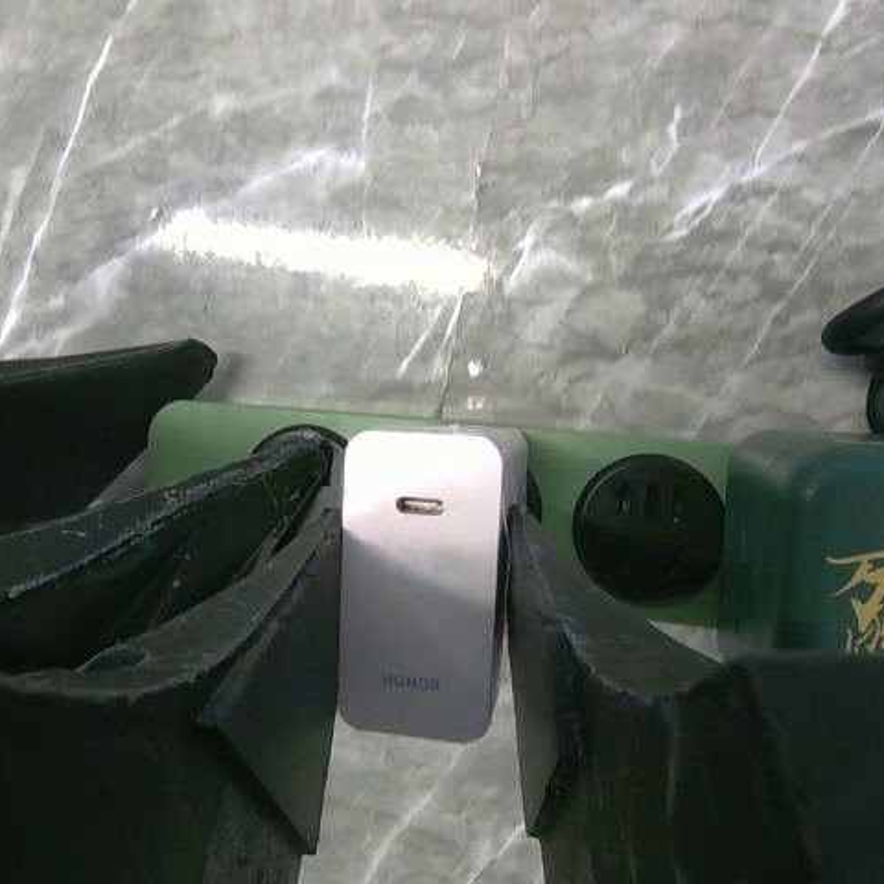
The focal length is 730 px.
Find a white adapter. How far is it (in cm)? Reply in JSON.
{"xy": [428, 496], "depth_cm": 12.8}
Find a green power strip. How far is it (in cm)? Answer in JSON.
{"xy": [199, 437], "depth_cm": 19.9}
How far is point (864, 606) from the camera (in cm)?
11.9
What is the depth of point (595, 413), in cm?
21.4
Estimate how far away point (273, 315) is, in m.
0.224
